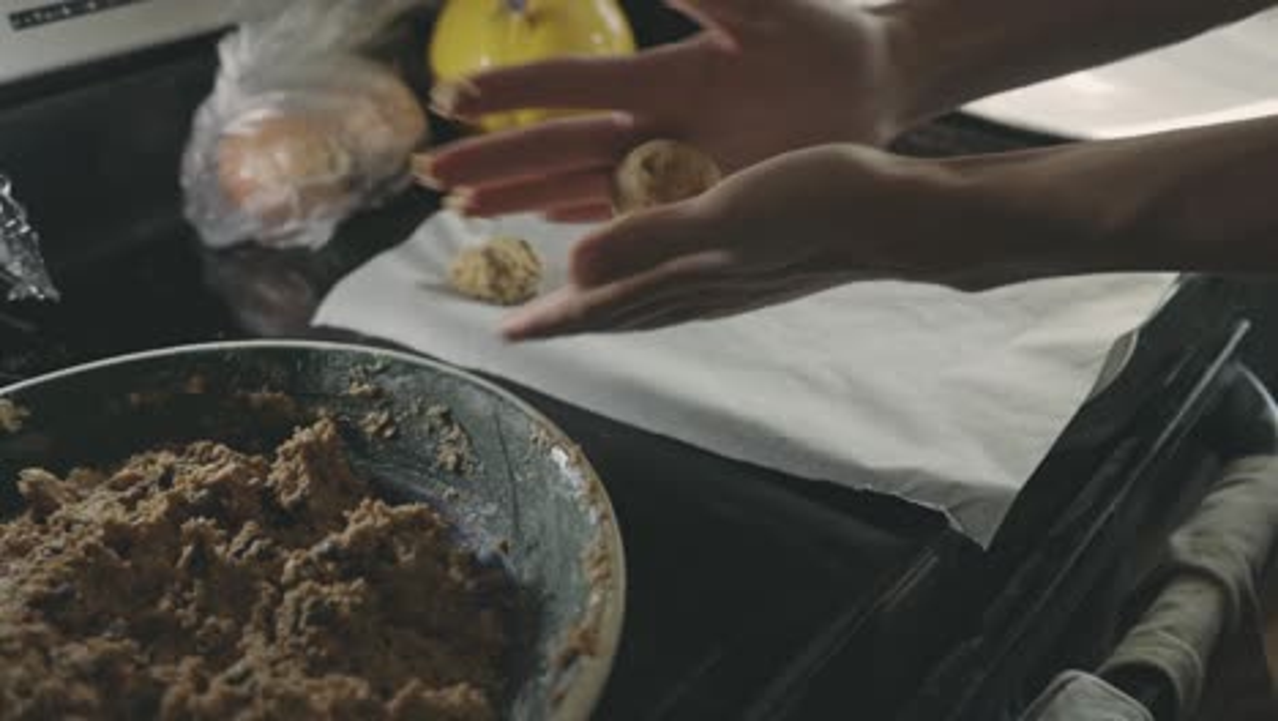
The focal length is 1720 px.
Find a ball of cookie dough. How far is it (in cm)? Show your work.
Location: (662, 176)
Opposite edges: (613, 189), (714, 162)
Apparent span = sqrt((714 - 613)^2 + (189 - 162)^2) = 105 px
Actual span ≈ 3.6 cm
Distance from the camera = focal length * actual span / apparent span = 1720 * 3.6 / 105 = 59.0 cm
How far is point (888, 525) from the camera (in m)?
0.537
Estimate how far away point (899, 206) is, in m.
0.500
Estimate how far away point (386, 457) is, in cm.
52.2
